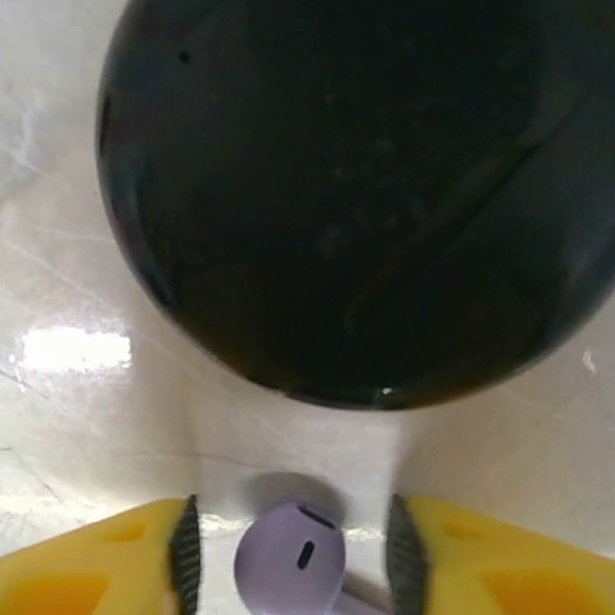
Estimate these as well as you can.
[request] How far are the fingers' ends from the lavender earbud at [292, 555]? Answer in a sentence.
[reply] Distance from the claw tips to the lavender earbud at [292, 555] is estimated at 0.2 in.
